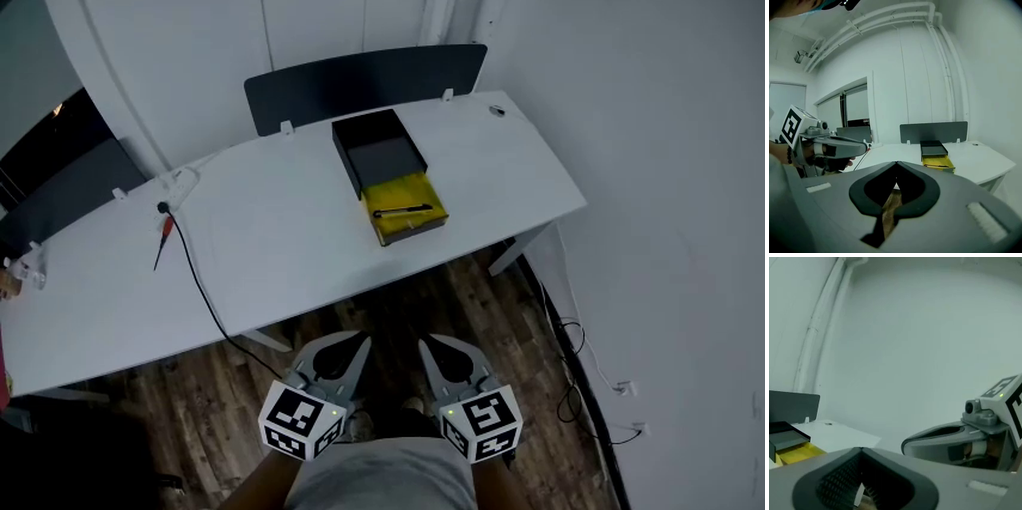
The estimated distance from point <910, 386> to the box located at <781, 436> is 1017 millimeters.
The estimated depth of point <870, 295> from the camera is 1298 millimeters.
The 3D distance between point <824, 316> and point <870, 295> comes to 664 millimeters.
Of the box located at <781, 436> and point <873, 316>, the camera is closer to the box located at <781, 436>.
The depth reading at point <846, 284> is 1118 millimeters.
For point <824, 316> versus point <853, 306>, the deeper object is point <853, 306>.
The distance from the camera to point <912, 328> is 1190 millimeters.
